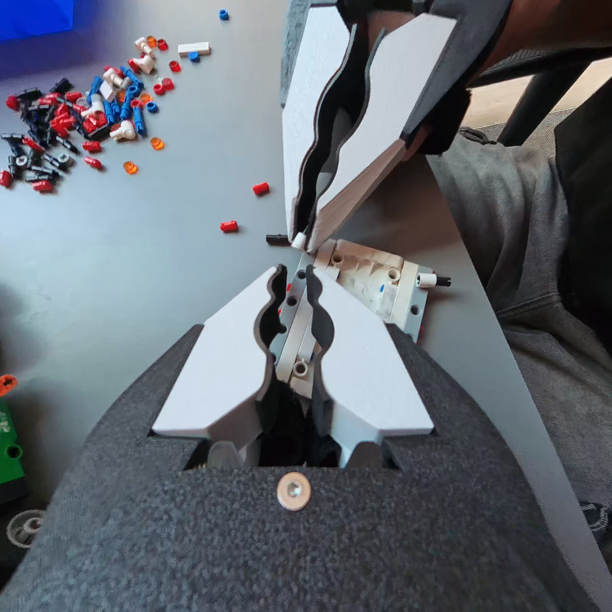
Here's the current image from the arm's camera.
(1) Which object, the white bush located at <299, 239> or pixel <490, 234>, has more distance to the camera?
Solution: Pixel <490, 234>, by depth.
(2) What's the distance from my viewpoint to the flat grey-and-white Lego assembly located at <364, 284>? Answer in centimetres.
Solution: Approximately 15.7 centimetres.
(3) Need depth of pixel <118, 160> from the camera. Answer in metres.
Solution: Depth: 0.186 metres.
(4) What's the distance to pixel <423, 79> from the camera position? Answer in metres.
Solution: It's roughly 0.106 metres from the lens.
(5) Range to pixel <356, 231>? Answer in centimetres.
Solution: Close to 17.0 centimetres.
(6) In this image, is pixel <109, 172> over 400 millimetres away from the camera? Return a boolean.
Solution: False
